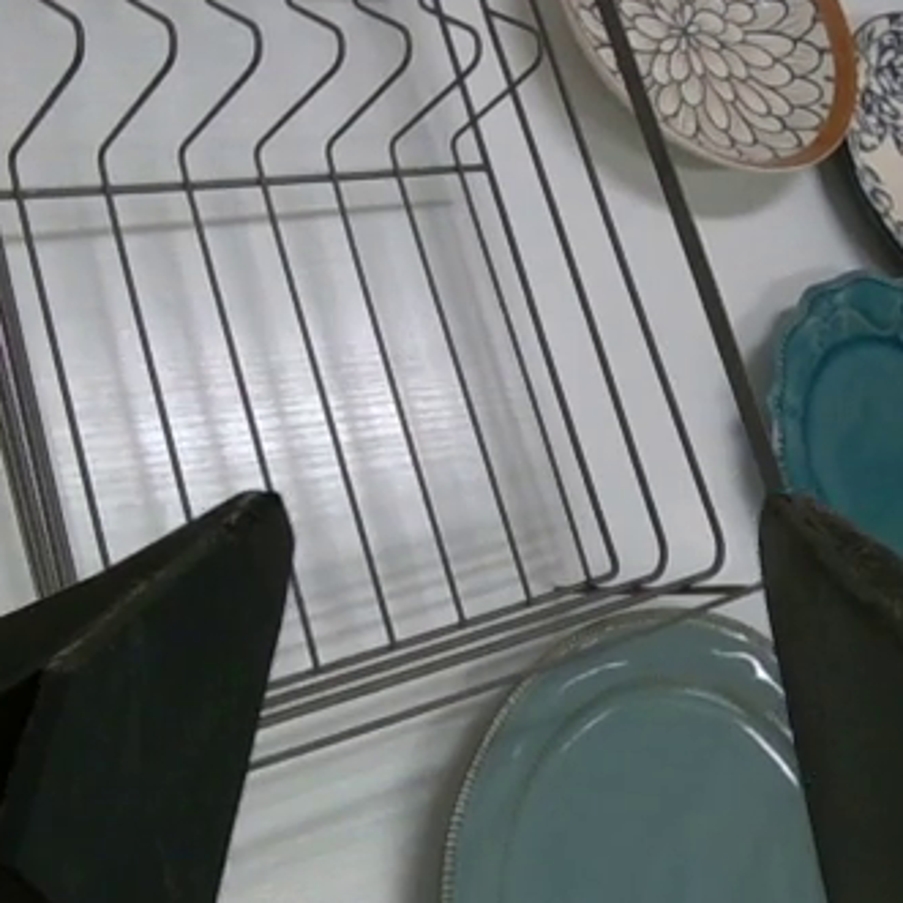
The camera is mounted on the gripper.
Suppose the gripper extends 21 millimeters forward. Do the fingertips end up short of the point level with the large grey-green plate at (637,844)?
Yes.
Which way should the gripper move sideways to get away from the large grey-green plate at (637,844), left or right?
Left.
